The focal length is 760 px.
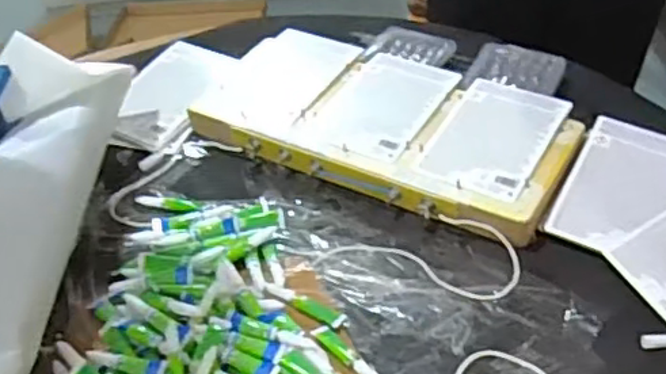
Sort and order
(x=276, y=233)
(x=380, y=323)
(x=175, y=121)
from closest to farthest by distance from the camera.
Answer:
(x=380, y=323)
(x=276, y=233)
(x=175, y=121)

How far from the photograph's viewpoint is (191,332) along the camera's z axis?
2.176 ft

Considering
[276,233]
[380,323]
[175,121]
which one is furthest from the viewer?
[175,121]

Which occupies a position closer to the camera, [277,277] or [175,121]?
[277,277]

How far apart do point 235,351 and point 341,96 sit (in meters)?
0.34

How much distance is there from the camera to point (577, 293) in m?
0.68

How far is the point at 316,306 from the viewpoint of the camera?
0.69 metres

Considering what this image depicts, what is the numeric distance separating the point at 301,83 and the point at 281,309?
12.33 inches

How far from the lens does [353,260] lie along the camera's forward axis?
740 millimetres

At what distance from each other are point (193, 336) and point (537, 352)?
29.7 centimetres

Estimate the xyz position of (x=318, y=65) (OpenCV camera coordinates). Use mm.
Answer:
(-17, -147, 918)

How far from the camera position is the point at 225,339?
25.78 inches

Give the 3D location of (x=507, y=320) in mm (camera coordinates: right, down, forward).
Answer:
(158, 120, 671)

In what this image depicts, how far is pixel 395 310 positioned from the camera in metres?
0.69

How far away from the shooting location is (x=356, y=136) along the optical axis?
0.81m

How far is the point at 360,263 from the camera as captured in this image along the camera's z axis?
0.74 meters

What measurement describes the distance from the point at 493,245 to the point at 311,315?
0.19m

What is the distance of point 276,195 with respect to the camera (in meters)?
0.83

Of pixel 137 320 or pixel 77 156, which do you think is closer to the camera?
pixel 137 320

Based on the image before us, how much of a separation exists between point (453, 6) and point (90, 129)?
0.55m

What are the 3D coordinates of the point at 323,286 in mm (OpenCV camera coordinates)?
(-8, 93, 713)

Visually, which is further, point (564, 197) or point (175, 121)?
point (175, 121)

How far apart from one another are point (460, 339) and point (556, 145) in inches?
9.43
